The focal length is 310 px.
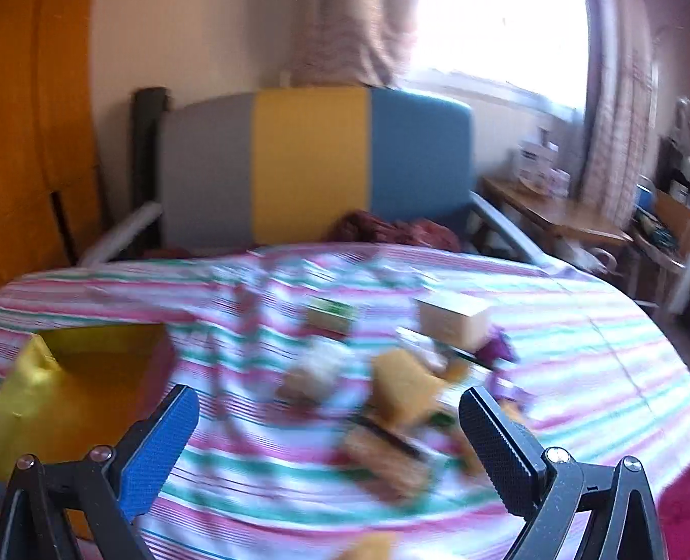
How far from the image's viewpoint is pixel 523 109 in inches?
45.02

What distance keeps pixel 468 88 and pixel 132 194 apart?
150.9cm

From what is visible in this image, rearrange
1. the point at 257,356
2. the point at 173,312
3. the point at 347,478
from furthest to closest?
the point at 173,312, the point at 257,356, the point at 347,478

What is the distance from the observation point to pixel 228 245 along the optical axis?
103.8 cm

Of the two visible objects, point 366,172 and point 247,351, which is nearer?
point 247,351

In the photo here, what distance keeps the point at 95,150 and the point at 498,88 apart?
1.921 metres

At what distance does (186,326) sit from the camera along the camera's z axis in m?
0.400

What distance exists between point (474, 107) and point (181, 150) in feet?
3.960

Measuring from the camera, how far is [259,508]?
20.5 cm

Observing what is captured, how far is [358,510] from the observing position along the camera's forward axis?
0.213 metres

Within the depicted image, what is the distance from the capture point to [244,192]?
977mm

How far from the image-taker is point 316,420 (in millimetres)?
296

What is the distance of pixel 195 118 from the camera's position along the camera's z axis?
2.957 ft

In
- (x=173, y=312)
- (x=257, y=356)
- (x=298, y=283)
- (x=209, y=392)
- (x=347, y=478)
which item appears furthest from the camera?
(x=298, y=283)

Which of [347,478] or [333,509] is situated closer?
[333,509]

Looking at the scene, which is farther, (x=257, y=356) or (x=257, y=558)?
(x=257, y=356)

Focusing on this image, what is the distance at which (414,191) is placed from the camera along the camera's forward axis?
1.000m

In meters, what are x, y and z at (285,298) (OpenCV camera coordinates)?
(-0.089, 0.027, 0.460)

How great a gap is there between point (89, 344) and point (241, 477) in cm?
30.7

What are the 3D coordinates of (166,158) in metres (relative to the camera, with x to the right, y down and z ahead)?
(-0.634, -0.450, 0.929)

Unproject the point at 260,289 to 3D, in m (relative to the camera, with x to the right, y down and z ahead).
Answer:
(-0.131, 0.014, 0.470)

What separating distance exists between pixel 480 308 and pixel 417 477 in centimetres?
20.9

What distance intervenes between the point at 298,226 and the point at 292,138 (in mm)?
298
